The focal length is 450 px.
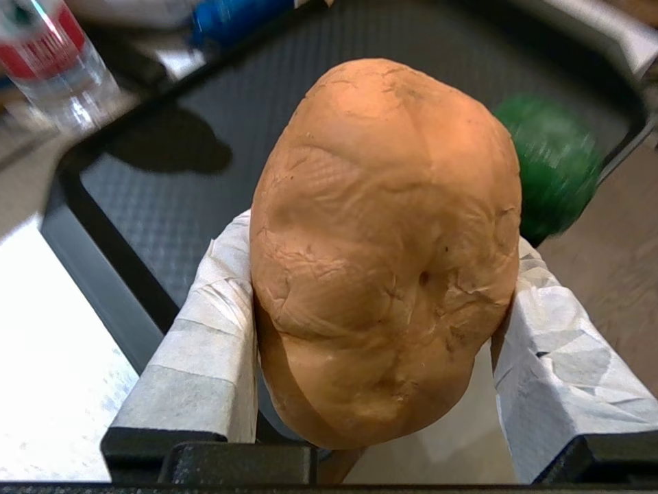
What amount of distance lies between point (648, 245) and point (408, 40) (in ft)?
3.82

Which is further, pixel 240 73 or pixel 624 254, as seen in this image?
pixel 624 254

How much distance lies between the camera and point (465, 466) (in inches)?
40.36

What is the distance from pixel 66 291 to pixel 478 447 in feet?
3.28

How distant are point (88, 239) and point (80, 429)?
5.01 inches

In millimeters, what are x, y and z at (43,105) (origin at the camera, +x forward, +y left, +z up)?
(375, 238, 118)

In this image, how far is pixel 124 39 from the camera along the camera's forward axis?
0.42 metres

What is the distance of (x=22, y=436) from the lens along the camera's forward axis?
0.28 metres

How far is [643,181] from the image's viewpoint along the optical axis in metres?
1.35

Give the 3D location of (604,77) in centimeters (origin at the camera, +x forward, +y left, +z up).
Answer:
(34.5, -21.3, 13.1)

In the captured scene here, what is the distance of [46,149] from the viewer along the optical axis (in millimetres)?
390

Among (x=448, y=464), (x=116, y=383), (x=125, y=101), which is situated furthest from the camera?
(x=448, y=464)

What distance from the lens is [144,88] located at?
0.41 m

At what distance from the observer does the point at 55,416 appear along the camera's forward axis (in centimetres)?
28.7

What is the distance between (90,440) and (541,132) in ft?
1.08

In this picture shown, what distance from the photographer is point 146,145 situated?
0.39 m

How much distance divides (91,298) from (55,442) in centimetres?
9.1

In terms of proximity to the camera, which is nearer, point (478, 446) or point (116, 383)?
point (116, 383)

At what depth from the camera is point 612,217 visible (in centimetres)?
129.0

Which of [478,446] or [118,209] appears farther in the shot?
[478,446]

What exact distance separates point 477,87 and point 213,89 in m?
0.24

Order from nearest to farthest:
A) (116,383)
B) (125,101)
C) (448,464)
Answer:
(116,383)
(125,101)
(448,464)

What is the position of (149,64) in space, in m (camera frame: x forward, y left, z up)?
(0.410, 0.164, 0.166)
